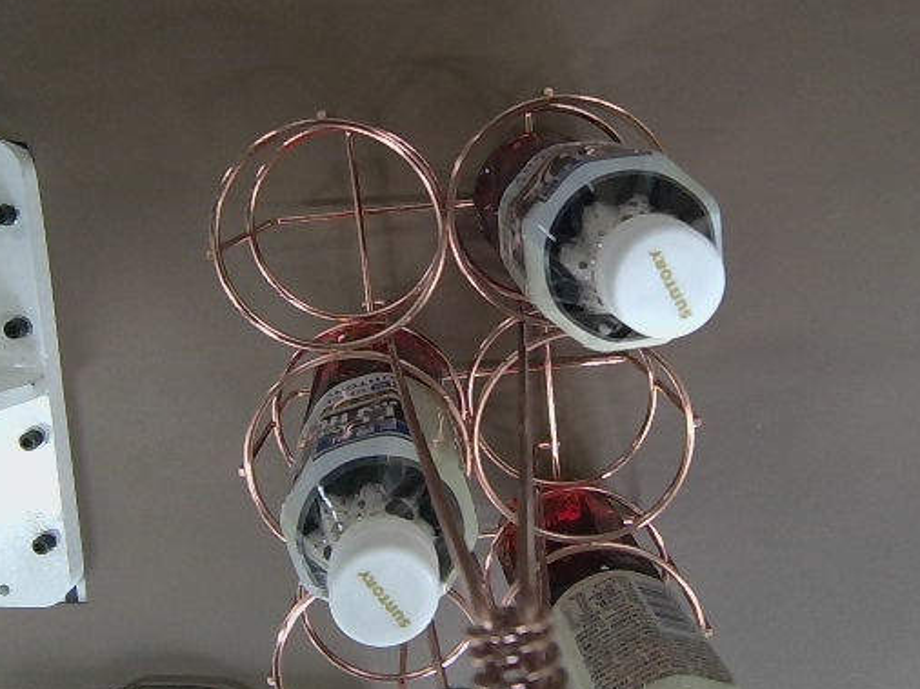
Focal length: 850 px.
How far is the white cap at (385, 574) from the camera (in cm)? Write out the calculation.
Physical size ~ 3.5 cm
Edge pixels: (385, 517), (385, 646)
Apparent size = 646 - 517 = 129 px
Distance = focal length * physical size / apparent size = 850 * 3.5 / 129 = 23.1 cm
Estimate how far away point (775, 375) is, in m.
0.44
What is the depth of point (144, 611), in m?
0.49
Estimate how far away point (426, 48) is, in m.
0.42
